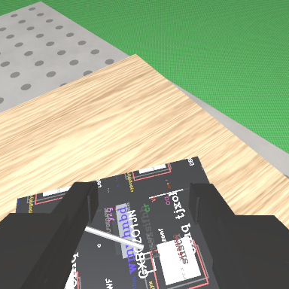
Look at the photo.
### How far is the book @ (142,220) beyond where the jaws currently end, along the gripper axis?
3.6 centimeters

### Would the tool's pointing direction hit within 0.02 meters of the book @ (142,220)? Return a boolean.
false

